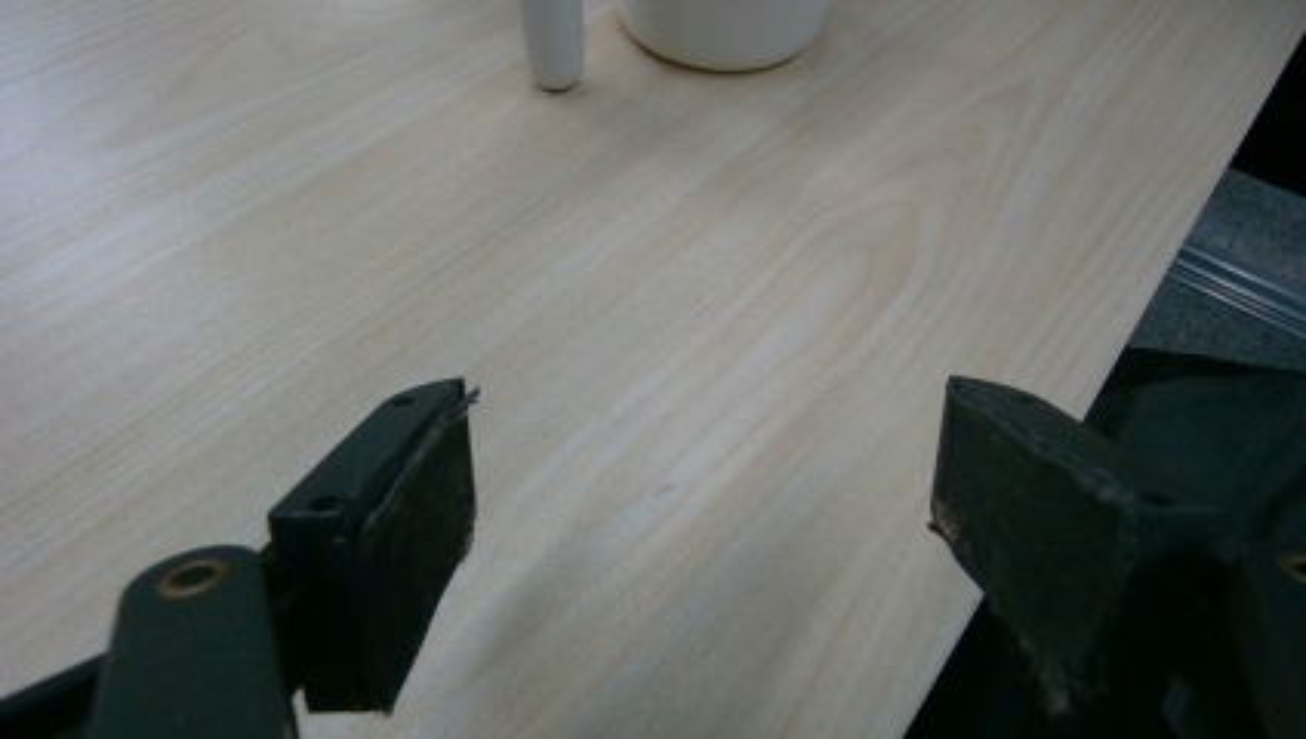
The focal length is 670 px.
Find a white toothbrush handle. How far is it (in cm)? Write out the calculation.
Position in the image: (549, 44)
Endpoints: (528, 46), (583, 46)
Size in the image = 583 - 528 = 55 px
Real size ≈ 1.6 cm
Depth = focal length · real size / size in the image = 670 · 1.6 / 55 = 19.5 cm
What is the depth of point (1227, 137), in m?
0.21
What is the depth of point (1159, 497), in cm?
6.4
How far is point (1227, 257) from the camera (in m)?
1.01
